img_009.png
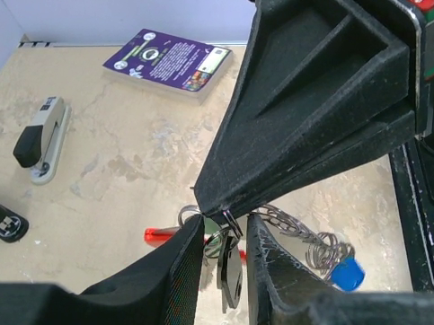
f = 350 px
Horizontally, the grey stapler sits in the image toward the left.
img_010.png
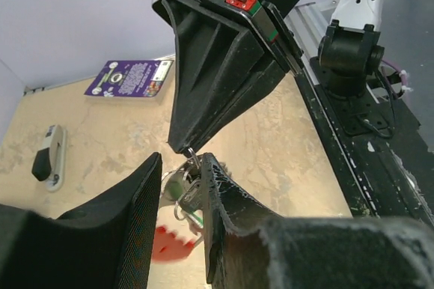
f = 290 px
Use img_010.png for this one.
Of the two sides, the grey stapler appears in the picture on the left.
